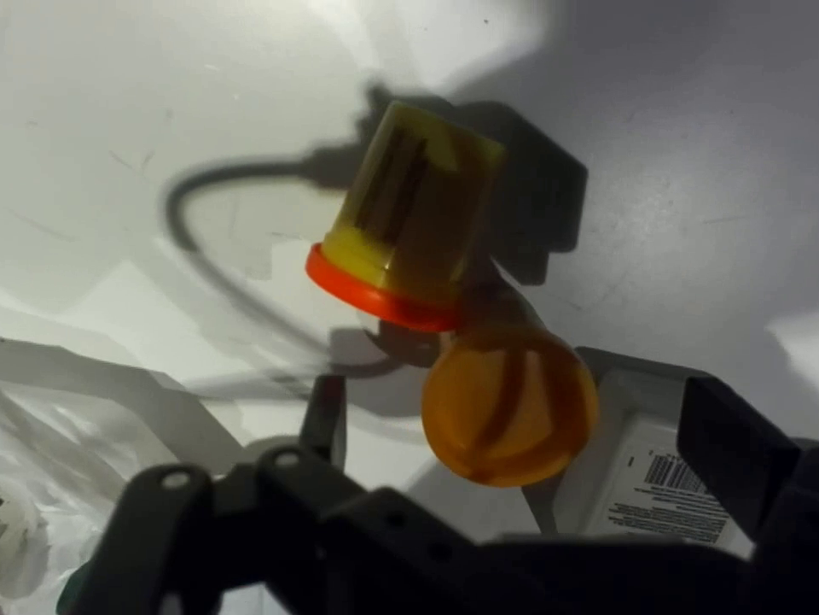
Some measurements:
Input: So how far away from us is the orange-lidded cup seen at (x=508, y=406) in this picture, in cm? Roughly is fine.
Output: 19 cm.
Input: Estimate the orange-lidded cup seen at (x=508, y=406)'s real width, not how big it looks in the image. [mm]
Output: 53 mm.
